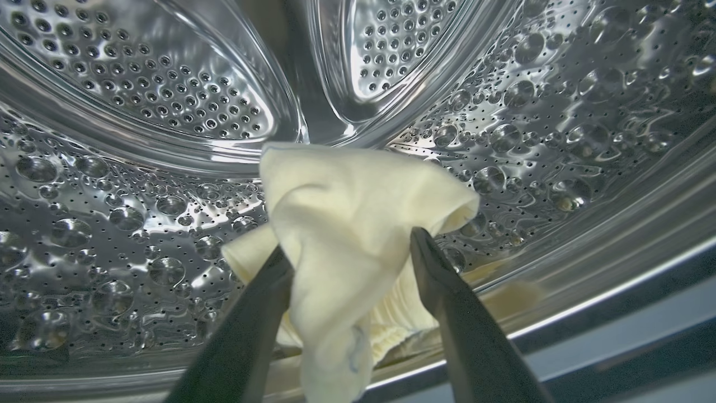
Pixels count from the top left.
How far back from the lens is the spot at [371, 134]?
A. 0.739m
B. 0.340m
B.

